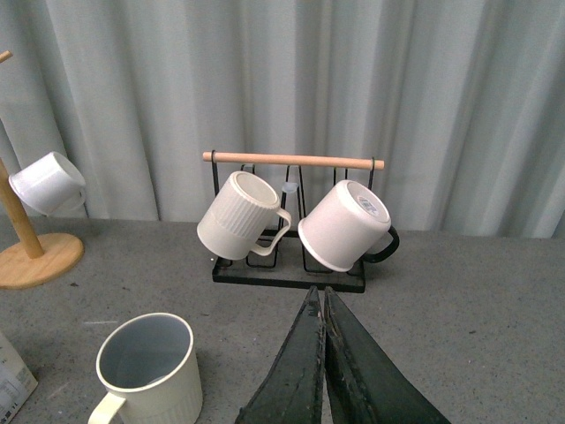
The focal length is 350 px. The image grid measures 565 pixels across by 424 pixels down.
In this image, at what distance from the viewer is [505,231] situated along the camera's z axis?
0.664 m

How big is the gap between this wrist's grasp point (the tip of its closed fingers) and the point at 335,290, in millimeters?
424

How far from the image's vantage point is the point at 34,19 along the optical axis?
0.524 m

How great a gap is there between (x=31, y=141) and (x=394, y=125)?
0.619 m

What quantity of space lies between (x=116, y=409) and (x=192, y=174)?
1.391 feet

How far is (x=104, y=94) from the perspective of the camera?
0.541 meters

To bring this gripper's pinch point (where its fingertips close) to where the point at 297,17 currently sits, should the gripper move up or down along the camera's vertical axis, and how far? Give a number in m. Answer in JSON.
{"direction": "up", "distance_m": 0.299}

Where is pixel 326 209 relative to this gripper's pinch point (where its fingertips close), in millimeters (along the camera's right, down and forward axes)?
(46, -30, 337)

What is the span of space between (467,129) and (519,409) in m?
0.429

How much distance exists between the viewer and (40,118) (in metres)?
0.577

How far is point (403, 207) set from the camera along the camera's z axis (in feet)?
2.168

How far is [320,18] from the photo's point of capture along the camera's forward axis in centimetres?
51.7

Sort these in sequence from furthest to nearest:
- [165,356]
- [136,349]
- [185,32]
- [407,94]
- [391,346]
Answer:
[407,94] → [185,32] → [391,346] → [165,356] → [136,349]

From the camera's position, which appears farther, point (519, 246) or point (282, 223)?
point (519, 246)

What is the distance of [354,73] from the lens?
54.0cm

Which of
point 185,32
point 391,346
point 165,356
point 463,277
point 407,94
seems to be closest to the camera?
point 165,356

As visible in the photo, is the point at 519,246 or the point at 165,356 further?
the point at 519,246

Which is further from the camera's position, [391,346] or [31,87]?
[31,87]

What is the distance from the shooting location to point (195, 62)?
521mm

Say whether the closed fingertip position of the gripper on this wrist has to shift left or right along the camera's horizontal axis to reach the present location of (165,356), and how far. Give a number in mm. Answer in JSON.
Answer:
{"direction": "left", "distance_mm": 130}

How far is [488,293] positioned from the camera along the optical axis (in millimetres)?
505

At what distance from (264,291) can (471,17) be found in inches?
18.81

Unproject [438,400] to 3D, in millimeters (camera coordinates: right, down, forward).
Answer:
(163, 193, 365)

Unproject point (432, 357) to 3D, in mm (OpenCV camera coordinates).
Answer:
(175, 166, 411)

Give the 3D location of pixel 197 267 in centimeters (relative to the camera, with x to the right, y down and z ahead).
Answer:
(-13.5, 8.0, 55.5)

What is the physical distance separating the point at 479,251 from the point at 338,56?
40.3cm

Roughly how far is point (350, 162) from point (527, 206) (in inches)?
15.52
